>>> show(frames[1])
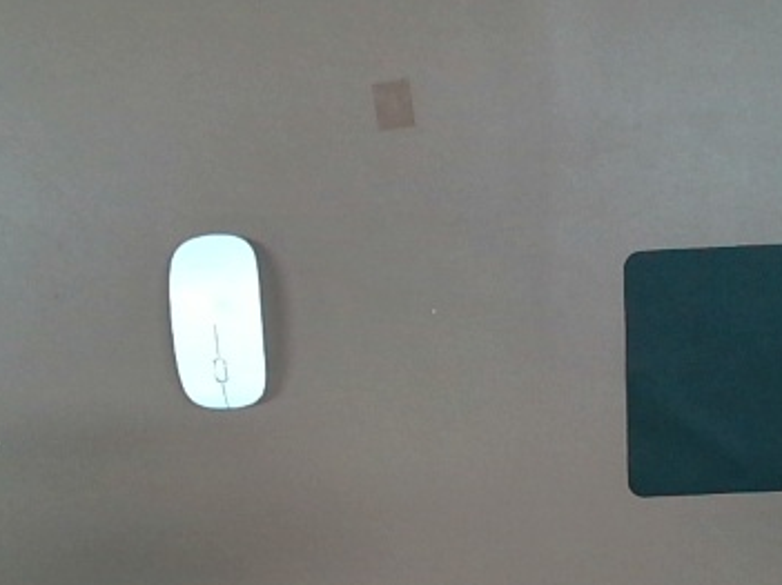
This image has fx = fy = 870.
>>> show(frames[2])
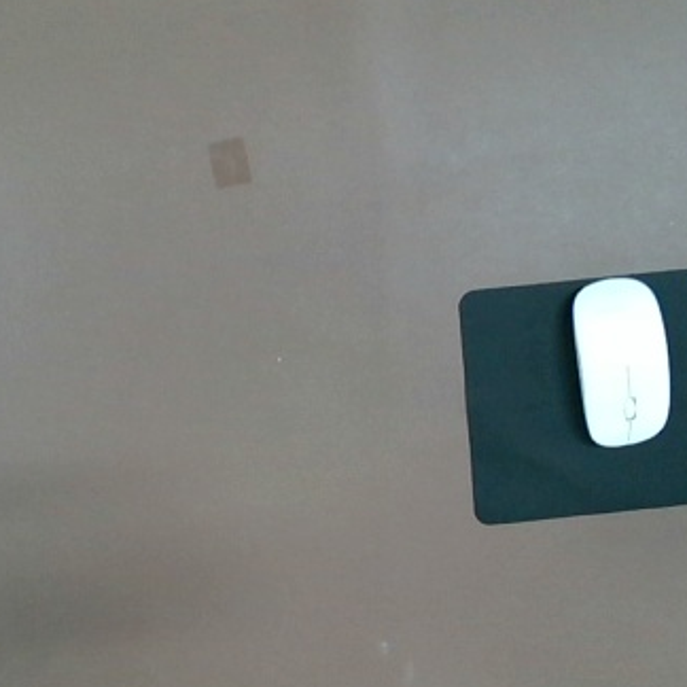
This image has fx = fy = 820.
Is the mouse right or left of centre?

Right.

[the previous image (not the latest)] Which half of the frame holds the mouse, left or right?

Left.

